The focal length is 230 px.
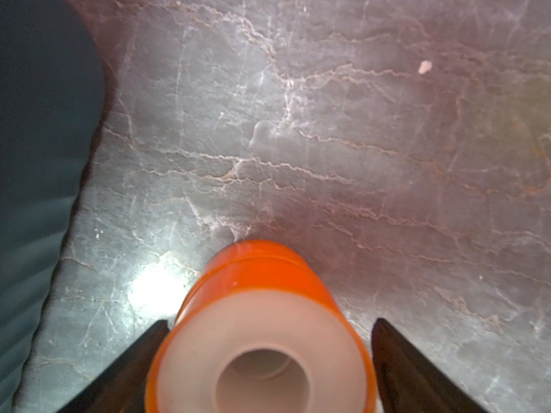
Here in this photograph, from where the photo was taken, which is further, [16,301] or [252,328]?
[16,301]

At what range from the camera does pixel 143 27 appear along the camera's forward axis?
105 mm

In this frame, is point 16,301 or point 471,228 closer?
point 16,301

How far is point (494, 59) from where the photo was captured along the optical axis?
12.2cm

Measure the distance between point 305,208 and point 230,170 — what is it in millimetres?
42

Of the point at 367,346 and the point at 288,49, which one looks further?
the point at 367,346

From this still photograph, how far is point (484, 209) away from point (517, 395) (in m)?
0.110

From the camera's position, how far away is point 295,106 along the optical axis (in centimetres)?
11.6

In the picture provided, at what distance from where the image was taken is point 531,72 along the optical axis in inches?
4.92

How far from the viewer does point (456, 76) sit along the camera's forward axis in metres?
0.122

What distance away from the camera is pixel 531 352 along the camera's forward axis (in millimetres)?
144

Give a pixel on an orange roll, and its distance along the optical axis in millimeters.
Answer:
(256, 279), 76 millimeters

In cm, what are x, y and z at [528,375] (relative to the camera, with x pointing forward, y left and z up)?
(14.5, -15.1, -9.4)

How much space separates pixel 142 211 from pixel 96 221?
0.075ft

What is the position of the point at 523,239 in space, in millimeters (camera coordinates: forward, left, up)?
(135, -139, -17)

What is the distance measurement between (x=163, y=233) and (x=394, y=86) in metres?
0.137

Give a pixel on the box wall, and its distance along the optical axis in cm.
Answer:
[13, 178], 6.9 cm

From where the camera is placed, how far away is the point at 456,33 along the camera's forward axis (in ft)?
0.391

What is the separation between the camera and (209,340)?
7.0 centimetres
